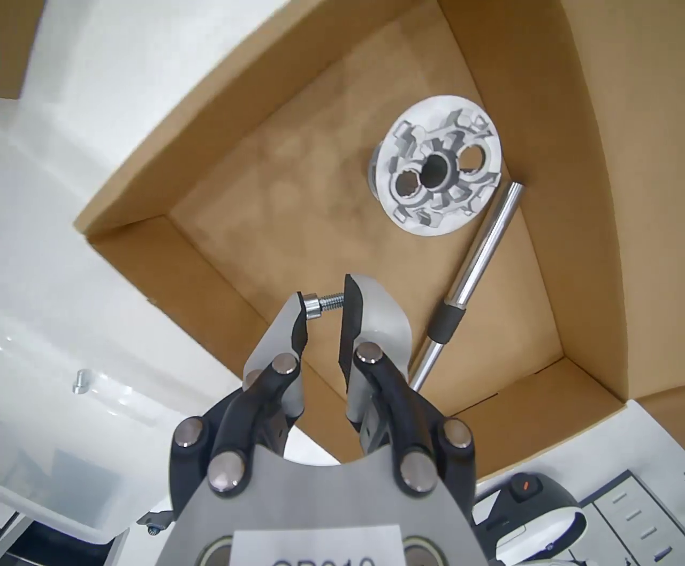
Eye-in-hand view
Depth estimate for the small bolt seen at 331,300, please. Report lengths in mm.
120 mm.
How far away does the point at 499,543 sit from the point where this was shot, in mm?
1133 mm.
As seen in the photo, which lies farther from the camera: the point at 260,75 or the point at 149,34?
The point at 149,34.
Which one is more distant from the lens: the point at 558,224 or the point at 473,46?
The point at 558,224.
